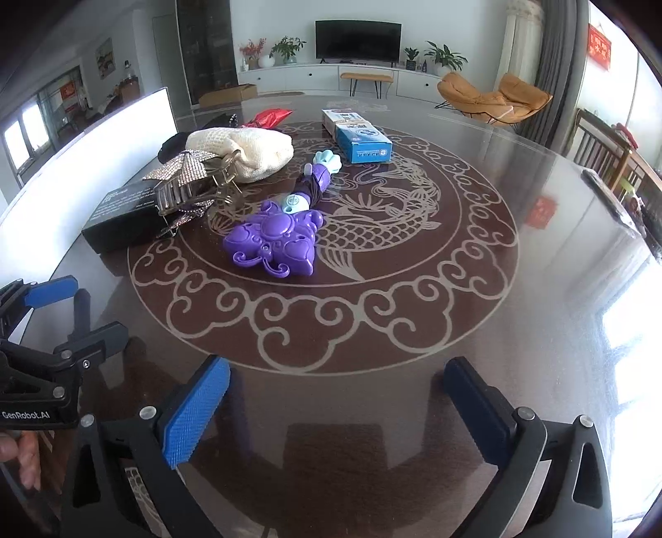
estimated 3D distance, the spot at pixel (124,240) to the spot at pixel (311,344): 18 cm
depth at the spot at pixel (491,368): 11 cm
the spot at pixel (311,344) depth estimate: 12 cm
viewer distance to the spot at pixel (124,240): 15 cm
the spot at pixel (238,424) camera depth: 10 cm
the spot at pixel (198,437) range from camera: 7 cm
